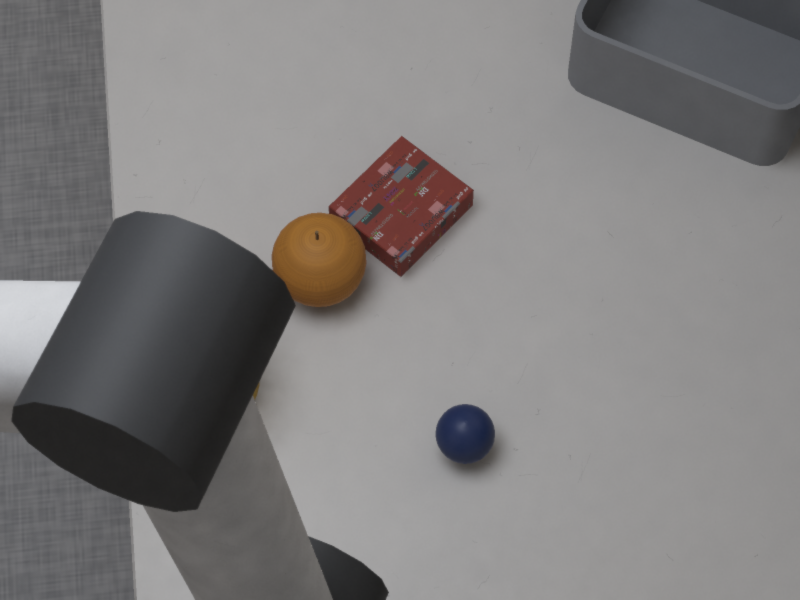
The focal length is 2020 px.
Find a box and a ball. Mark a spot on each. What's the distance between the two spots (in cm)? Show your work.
Box: pixel (403, 205), depth ≈ 153.0 cm
Ball: pixel (465, 433), depth ≈ 142.8 cm
Difference across the image ≈ 17.2 cm
Depth difference = 153.0 − 142.8 = 10.2 cm
Total distance = √(difference across the image² + depth difference²) = √(17.2² + 10.2²) = 20.0 cm
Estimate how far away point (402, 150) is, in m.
1.552
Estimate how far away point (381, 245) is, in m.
1.515
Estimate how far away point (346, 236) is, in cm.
147.9
